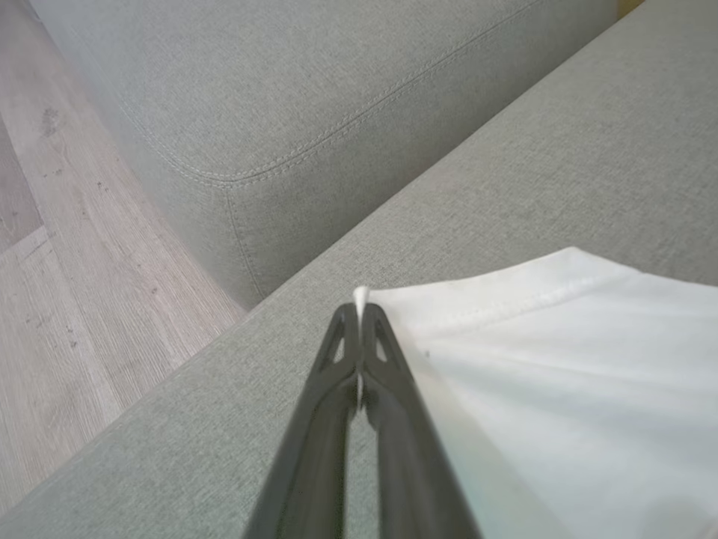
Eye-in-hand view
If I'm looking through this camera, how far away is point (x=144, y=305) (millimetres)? 645mm.
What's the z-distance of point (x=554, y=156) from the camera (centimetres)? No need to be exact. 21cm.
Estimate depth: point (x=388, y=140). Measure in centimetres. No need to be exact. 33cm.
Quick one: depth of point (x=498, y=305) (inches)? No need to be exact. 6in.
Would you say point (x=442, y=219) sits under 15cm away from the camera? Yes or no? No.
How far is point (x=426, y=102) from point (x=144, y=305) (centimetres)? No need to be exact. 58cm.
